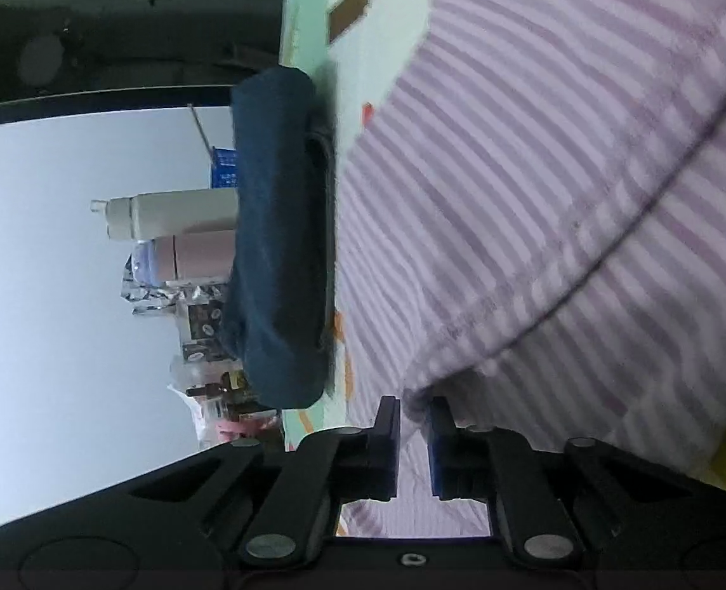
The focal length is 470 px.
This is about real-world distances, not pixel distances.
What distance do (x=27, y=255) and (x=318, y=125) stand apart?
1184 mm

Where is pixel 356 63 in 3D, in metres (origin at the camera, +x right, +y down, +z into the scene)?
(-0.006, -0.137, 0.257)

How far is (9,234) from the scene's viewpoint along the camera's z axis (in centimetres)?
103.8

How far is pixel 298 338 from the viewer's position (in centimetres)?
33.4

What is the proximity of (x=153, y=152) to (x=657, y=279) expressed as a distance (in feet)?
4.205

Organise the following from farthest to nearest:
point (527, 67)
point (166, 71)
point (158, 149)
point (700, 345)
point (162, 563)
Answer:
point (166, 71) → point (158, 149) → point (527, 67) → point (700, 345) → point (162, 563)

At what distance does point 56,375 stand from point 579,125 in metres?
1.454

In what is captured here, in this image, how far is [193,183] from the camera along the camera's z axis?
119.0cm

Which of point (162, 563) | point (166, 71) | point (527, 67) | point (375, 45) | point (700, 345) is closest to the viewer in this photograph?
point (162, 563)

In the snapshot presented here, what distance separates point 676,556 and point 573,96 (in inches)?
4.13

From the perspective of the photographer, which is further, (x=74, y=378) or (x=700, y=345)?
(x=74, y=378)

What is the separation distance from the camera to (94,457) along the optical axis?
126.1 cm

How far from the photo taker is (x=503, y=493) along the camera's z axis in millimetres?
67

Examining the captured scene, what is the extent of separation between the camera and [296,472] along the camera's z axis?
0.255ft

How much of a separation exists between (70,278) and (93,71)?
1.875m

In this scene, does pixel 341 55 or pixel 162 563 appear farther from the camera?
pixel 341 55

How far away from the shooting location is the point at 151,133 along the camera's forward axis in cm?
111.9

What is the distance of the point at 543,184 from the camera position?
115 mm

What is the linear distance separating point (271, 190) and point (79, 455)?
4.548ft

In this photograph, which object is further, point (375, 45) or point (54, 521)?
point (375, 45)

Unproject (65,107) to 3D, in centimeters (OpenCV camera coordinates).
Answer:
(-83.4, -51.1, 104.3)

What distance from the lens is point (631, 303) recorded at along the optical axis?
8.9 centimetres

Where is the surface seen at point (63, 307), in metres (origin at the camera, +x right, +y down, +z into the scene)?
(-0.841, 0.030, 1.132)
